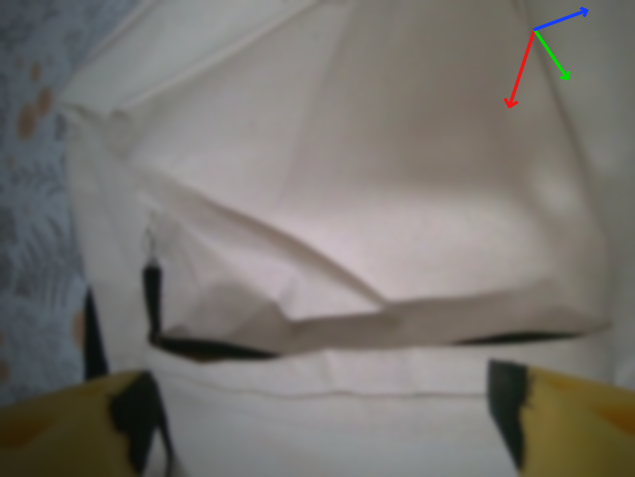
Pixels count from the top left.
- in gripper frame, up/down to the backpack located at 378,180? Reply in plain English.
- Around 2.9 centimetres up, I think.
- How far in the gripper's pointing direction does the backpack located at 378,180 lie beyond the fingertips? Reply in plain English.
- I'd say 7.5 centimetres.
